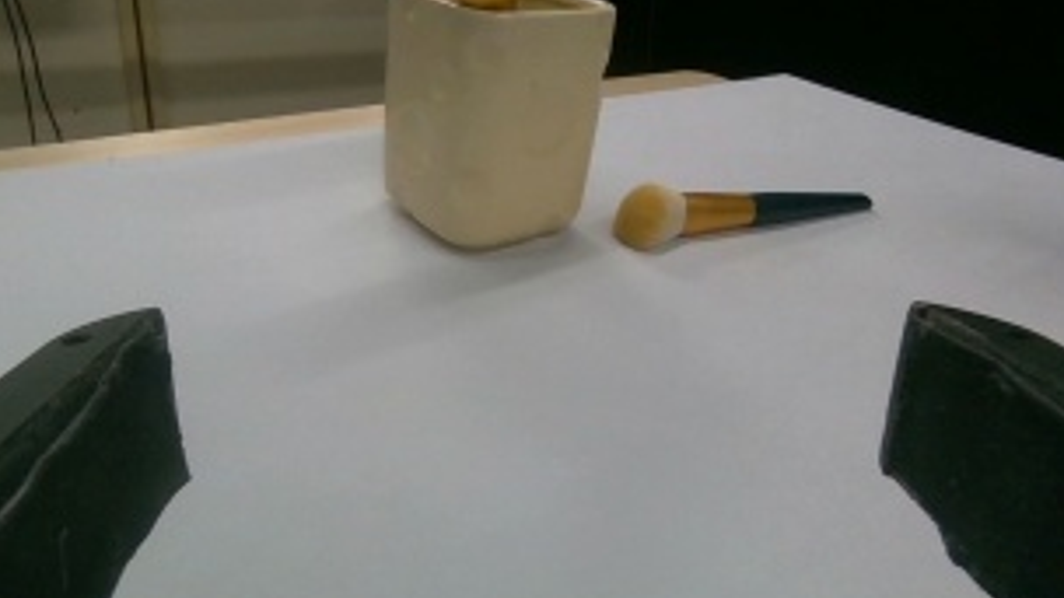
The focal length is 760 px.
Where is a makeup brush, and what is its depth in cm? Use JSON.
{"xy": [663, 215], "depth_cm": 36.7}
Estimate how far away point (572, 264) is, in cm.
35.4
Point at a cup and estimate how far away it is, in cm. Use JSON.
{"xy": [495, 68], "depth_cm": 30.6}
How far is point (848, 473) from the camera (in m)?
0.24
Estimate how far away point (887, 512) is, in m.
0.23
